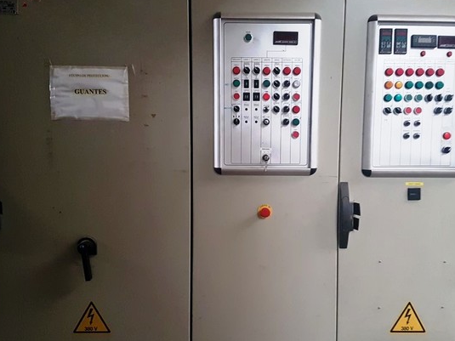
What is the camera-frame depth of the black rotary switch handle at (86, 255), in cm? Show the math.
Edge pixels: (81, 238), (91, 280)
True span parallel to the image plane: about 17.2 cm
Span in pixels = sqrt((91 - 81)^2 + (280 - 238)^2) = 43 px
Focal length: about 450 px
Depth = focal length * true span / span in pixels = 450 * 17.2 / 43 = 180.0 cm
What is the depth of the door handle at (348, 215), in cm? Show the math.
Edge pixels: (346, 181), (346, 248)
True span parallel to the image plane: about 26.8 cm
Span in pixels = 248 - 181 = 67 px
Depth = focal length * true span / span in pixels = 450 * 26.8 / 67 = 180.0 cm
